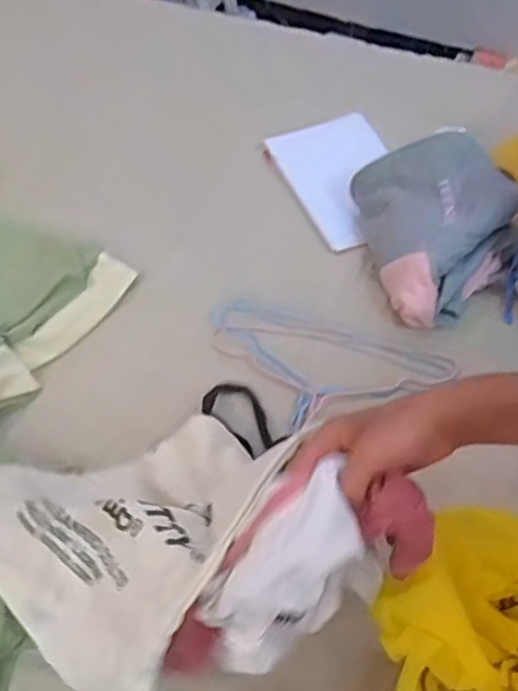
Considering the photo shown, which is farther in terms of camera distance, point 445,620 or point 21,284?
point 21,284

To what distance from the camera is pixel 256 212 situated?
0.895 metres

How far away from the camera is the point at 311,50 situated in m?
1.158

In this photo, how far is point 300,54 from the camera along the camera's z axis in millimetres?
1168

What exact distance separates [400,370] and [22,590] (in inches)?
16.69

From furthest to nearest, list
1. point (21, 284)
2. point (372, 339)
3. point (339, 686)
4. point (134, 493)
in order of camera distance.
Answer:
point (21, 284) > point (372, 339) > point (134, 493) > point (339, 686)

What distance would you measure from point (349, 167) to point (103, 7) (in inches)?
22.05

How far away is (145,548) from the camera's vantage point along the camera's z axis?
0.493 meters

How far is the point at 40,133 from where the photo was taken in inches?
41.31

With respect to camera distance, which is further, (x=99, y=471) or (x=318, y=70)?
(x=318, y=70)

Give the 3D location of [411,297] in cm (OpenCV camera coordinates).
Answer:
(16.7, -4.8, 70.1)

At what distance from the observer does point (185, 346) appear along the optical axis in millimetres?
780

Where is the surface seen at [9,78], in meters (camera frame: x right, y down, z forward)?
(-0.347, -0.372, 1.108)

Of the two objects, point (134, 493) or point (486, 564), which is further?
point (134, 493)

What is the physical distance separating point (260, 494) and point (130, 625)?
125mm

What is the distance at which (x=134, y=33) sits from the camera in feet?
3.948

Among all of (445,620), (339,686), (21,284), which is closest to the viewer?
(445,620)

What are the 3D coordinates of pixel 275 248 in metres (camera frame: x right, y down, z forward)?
(0.027, -0.113, 0.851)

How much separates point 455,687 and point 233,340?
0.459 m

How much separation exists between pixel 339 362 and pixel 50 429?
320 millimetres

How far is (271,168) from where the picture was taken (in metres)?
0.936

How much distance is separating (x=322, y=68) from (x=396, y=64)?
0.127m

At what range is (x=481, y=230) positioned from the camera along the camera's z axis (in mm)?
710
